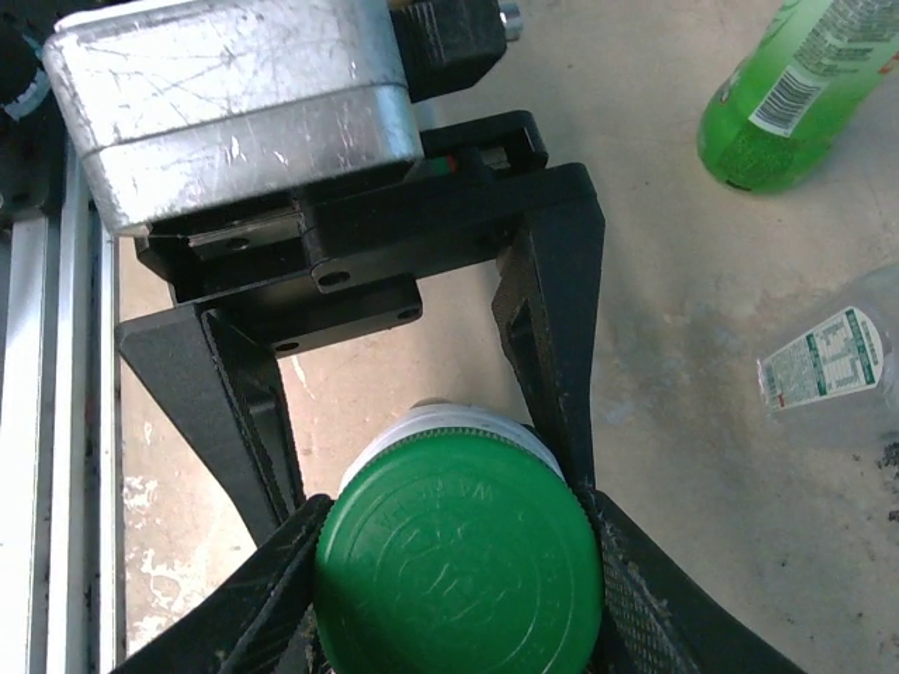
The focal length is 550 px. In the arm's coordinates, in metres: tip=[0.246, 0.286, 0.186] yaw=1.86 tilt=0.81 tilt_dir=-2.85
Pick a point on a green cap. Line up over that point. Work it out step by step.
Green cap: at (457, 558)
Spot straight below the gripper: (458, 521)
Gap right in the image ≈ 0.000 m
Gap up in the image ≈ -0.004 m
Image right, in the arm's axes = (cos(yaw), sin(yaw)) = (cos(1.86), sin(1.86)) = (-0.285, 0.958)
Image up, in the arm's axes = (-sin(yaw), cos(yaw)) = (-0.958, -0.285)
Move = gap right × image right + gap up × image up = 0.000 × (-0.285, 0.958) + (-0.004) × (-0.958, -0.285) = (0.004, 0.001) m
Target = tip + move = (0.246, 0.286) + (0.004, 0.001) = (0.250, 0.287) m
Length of the move = √(0.004² + 0.001²) = 0.004 m
Lined up before the move (within 0.02 m)? 0.004 < 0.02, so yes
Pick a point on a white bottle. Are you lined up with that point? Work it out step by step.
White bottle: at (829, 371)
Spot straight below the gripper: (458, 521)
Gap right in the image ≈ 0.148 m
Gap up in the image ≈ 0.056 m
Image right, in the arm's axes = (cos(yaw), sin(yaw)) = (cos(1.86), sin(1.86)) = (-0.285, 0.958)
Image up, in the arm's axes = (-sin(yaw), cos(yaw)) = (-0.958, -0.285)
Move = gap right × image right + gap up × image up = 0.148 × (-0.285, 0.958) + 0.056 × (-0.958, -0.285) = (-0.096, 0.126) m
Target = tip + move = (0.246, 0.286) + (-0.096, 0.126) = (0.150, 0.412) m
Length of the move = √((-0.096)² + 0.126²) = 0.158 m
Lined up (within 0.02 m)? 0.158 ≥ 0.02, so no
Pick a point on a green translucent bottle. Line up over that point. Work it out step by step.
Green translucent bottle: at (773, 120)
Spot straight below the gripper: (458, 521)
Gap right in the image ≈ 0.153 m
Gap up in the image ≈ 0.183 m
Image right, in the arm's axes = (cos(yaw), sin(yaw)) = (cos(1.86), sin(1.86)) = (-0.285, 0.958)
Image up, in the arm's axes = (-sin(yaw), cos(yaw)) = (-0.958, -0.285)
Move = gap right × image right + gap up × image up = 0.153 × (-0.285, 0.958) + 0.183 × (-0.958, -0.285) = (-0.219, 0.094) m
Target = tip + move = (0.246, 0.286) + (-0.219, 0.094) = (0.027, 0.380) m
Length of the move = √((-0.219)² + 0.094²) = 0.238 m
Lined up before the move (within 0.02 m)? 0.238 ≥ 0.02, so no
